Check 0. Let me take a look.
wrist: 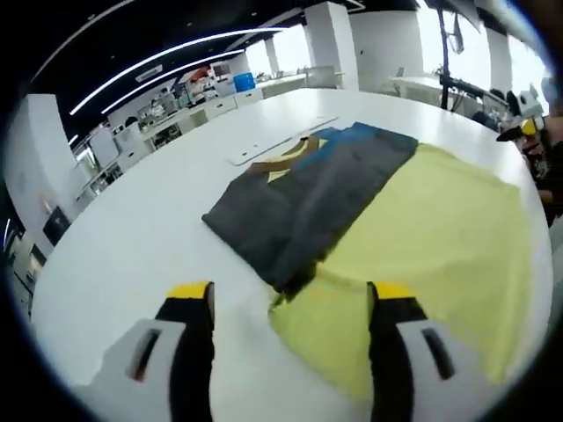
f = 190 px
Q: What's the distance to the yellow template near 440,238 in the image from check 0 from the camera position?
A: 13.5 centimeters.
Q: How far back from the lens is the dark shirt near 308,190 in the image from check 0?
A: 22.0 centimeters.
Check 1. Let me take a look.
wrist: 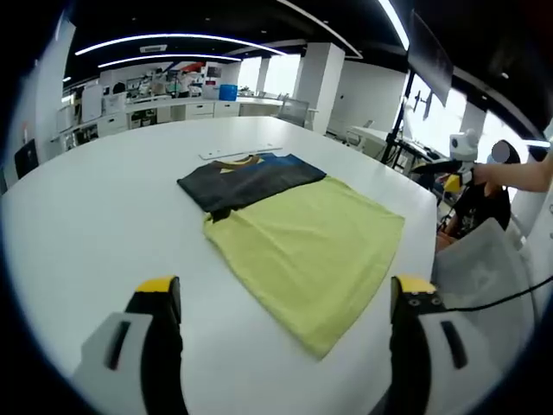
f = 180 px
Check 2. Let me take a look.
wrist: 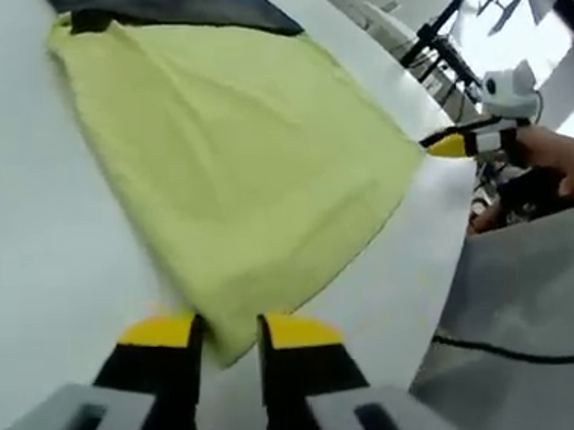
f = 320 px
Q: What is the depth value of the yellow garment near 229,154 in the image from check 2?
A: 19.0 centimeters.
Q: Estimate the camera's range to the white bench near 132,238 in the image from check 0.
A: 22.8 centimeters.
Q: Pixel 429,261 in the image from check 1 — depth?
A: 27.4 centimeters.
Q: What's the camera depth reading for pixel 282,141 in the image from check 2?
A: 22.9 centimeters.
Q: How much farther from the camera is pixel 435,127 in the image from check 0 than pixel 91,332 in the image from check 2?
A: 23.0 centimeters.
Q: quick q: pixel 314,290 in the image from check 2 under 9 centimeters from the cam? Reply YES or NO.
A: NO.
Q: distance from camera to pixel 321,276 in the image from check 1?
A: 22.4 centimeters.
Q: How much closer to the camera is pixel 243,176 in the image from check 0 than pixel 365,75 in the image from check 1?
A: 351.7 centimeters.
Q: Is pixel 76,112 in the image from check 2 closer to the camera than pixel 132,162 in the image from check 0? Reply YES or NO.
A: YES.
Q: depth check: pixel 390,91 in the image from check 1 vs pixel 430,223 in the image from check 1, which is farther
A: Pixel 390,91 in the image from check 1.
